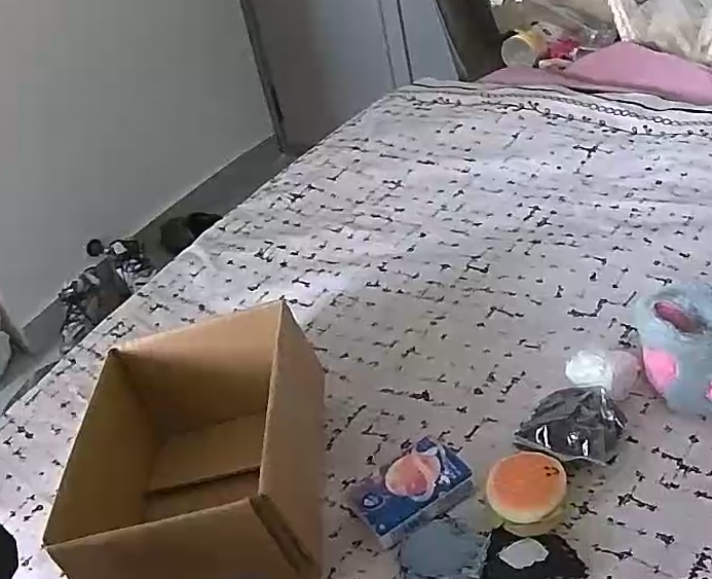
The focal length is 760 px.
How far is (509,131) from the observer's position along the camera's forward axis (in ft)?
2.91

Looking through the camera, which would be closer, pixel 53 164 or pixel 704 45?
pixel 704 45

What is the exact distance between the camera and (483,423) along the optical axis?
523 millimetres

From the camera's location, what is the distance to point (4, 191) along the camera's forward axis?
5.130 ft

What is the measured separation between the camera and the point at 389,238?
30.12 inches

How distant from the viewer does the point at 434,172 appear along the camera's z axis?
2.816 feet

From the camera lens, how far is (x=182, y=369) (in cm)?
59.4

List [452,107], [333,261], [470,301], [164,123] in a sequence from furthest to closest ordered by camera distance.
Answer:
1. [164,123]
2. [452,107]
3. [333,261]
4. [470,301]

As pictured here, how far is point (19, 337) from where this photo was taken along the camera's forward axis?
1640 millimetres

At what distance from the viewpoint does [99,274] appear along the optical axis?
1.67m

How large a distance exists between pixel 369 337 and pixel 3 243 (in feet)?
4.08

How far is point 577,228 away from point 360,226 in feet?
0.74

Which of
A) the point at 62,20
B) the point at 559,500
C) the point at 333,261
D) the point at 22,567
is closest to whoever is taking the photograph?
the point at 559,500

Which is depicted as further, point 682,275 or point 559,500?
point 682,275

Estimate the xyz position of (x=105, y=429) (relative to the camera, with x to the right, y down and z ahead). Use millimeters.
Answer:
(-187, 95, 538)

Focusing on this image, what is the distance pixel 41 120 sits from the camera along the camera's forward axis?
159.7 cm

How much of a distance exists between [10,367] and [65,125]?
0.55 meters

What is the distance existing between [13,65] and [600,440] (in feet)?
4.98

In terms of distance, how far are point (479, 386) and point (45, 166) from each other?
4.547 ft

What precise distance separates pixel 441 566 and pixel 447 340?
22.9cm

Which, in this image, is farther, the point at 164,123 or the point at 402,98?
the point at 164,123

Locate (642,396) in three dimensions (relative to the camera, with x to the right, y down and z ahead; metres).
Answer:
(0.197, 0.072, 0.501)

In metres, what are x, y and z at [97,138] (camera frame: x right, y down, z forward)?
(-0.616, -0.363, 1.720)
